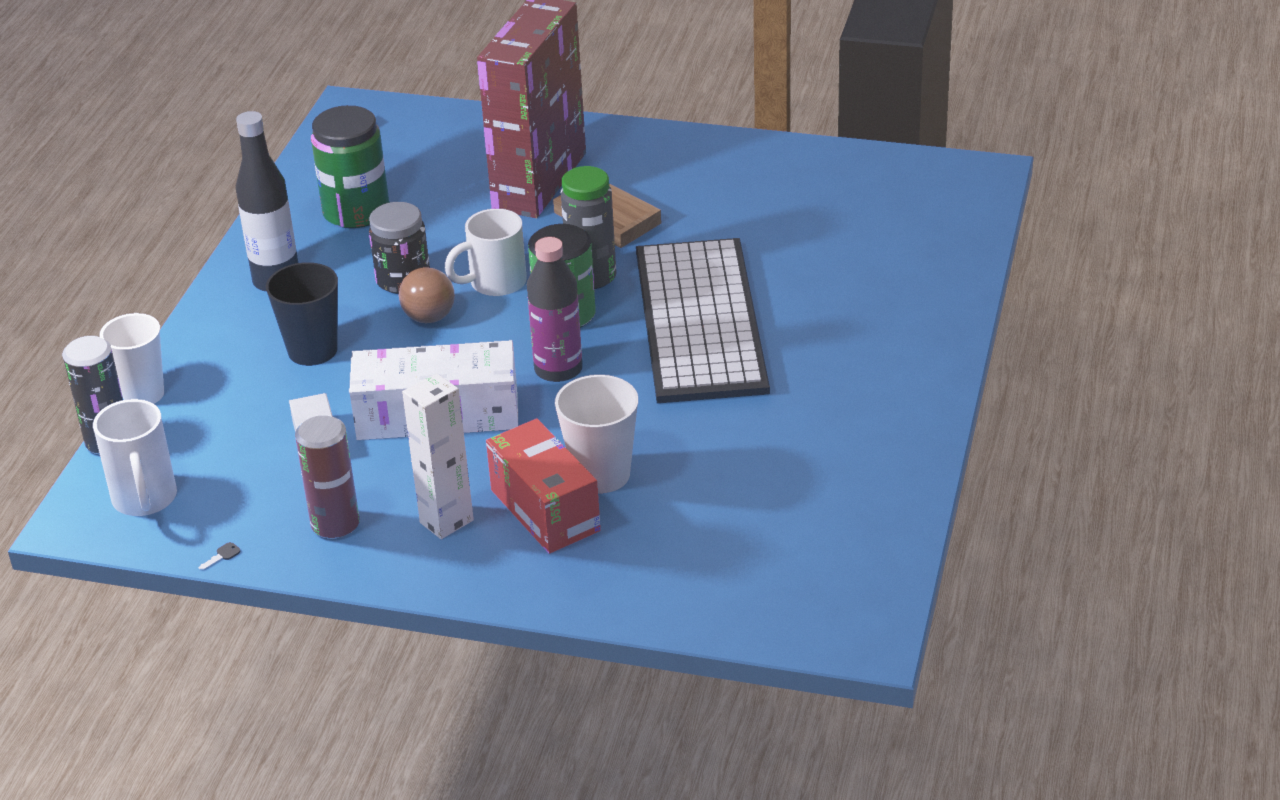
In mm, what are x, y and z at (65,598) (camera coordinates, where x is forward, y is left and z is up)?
(3524, 876, -303)

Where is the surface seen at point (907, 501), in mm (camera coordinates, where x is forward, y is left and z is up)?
(2487, -288, -109)

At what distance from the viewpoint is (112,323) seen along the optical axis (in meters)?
2.648

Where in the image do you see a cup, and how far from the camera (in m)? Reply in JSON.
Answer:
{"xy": [599, 426], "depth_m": 2.442}

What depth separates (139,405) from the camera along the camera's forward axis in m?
2.510

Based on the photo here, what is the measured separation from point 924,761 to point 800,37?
6.577ft

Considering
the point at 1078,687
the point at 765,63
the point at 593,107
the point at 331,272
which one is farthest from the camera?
the point at 593,107

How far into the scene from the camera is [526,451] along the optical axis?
2465 millimetres

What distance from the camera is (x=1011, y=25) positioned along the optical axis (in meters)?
4.766

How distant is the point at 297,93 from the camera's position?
4669 millimetres

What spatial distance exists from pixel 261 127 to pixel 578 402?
21.13 inches

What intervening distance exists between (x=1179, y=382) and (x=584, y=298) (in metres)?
1.459

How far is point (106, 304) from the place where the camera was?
13.525 ft

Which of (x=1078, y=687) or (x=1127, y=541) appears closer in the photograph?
(x=1078, y=687)

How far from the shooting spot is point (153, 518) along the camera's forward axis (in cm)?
251.5

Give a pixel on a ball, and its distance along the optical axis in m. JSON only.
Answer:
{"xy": [426, 295], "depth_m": 2.729}

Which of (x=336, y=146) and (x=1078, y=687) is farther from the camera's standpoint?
(x=1078, y=687)

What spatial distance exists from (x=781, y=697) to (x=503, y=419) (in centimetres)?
88.4

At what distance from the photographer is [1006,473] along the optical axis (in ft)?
12.019
